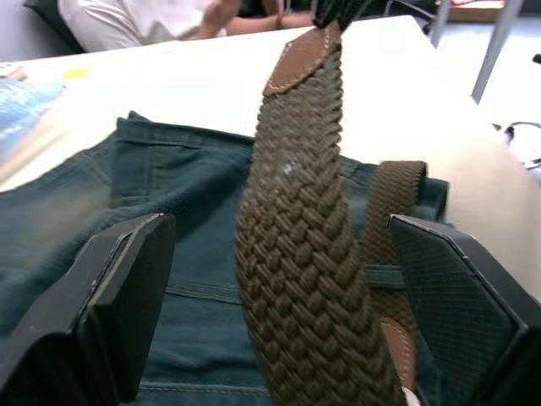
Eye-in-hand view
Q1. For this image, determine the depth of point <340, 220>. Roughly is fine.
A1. Approx. 7 centimeters

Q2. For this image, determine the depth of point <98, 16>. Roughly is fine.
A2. Approx. 77 centimeters

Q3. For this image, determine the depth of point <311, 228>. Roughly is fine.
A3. Approx. 7 centimeters

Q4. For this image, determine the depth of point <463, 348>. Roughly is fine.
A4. Approx. 7 centimeters

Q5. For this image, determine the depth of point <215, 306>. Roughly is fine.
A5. Approx. 21 centimeters

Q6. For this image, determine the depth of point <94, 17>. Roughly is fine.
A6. Approx. 77 centimeters

